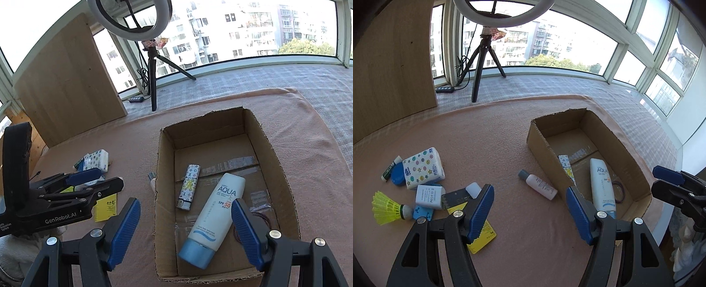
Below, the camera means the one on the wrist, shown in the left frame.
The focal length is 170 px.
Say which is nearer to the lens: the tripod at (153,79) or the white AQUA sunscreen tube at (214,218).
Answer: white AQUA sunscreen tube
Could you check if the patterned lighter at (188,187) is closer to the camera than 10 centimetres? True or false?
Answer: False
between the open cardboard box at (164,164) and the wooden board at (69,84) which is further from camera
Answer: wooden board
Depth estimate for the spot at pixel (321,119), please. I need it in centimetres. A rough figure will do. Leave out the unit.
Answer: 26
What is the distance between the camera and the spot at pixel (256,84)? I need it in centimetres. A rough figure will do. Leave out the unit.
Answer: 43
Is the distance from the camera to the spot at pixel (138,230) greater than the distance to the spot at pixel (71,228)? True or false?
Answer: False
